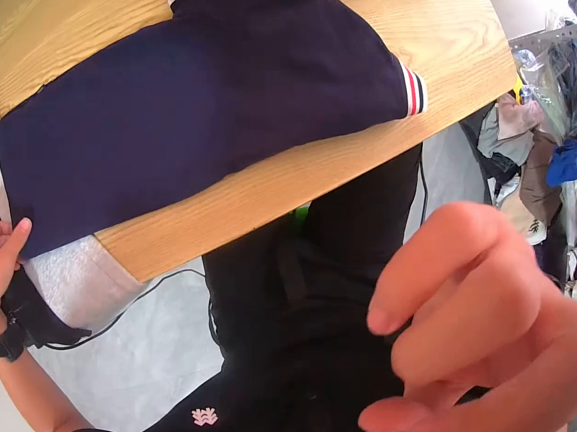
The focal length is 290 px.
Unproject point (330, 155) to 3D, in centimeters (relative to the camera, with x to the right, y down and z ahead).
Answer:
(4.5, -6.4, 30.0)

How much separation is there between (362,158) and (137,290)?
30.9 cm

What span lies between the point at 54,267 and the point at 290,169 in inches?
13.06

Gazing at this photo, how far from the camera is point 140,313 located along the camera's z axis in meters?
1.12

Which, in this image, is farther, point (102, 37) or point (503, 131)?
point (503, 131)

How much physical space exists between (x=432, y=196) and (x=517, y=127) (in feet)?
1.61

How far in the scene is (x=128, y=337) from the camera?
116.5 cm

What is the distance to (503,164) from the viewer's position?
92.0 cm

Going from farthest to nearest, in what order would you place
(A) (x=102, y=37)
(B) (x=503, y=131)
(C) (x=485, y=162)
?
1. (C) (x=485, y=162)
2. (B) (x=503, y=131)
3. (A) (x=102, y=37)

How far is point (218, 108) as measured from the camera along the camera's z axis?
10.18 inches

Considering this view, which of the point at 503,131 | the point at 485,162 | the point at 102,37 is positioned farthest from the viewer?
the point at 485,162

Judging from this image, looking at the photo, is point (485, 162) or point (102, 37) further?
point (485, 162)

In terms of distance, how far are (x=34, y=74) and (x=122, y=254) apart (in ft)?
0.93

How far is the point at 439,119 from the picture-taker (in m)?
0.30

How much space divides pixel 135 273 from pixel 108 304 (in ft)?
0.22

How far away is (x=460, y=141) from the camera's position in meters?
1.09

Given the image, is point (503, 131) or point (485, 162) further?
point (485, 162)

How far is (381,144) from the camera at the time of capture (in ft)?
0.99

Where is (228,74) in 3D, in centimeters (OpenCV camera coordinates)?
(-5.7, -13.7, 24.7)

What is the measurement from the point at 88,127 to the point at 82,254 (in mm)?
156

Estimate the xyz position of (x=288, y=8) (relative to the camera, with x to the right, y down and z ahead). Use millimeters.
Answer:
(3, -207, 231)

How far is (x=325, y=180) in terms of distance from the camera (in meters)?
0.30

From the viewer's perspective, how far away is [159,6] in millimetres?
232
